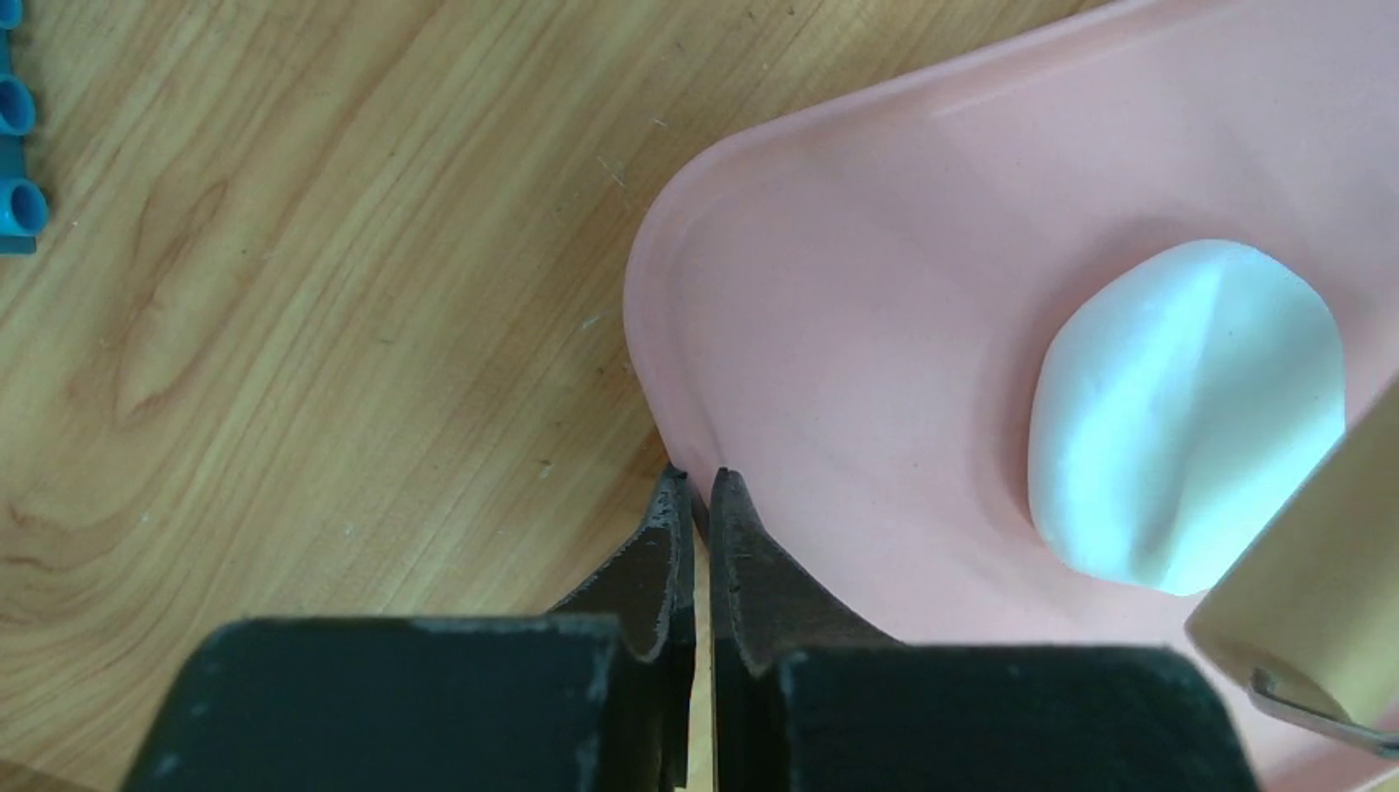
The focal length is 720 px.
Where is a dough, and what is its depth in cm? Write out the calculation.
Location: (1187, 419)
Endpoints: (1056, 552), (1294, 274)
Span in pixels = √((1294 - 1056)² + (552 - 274)²) = 366 px
Real span ≈ 8.3 cm
Distance = focal length · real span / span in pixels = 720 · 8.3 / 366 = 16.3 cm
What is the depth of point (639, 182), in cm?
14.3
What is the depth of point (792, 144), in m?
0.146
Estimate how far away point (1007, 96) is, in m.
0.153
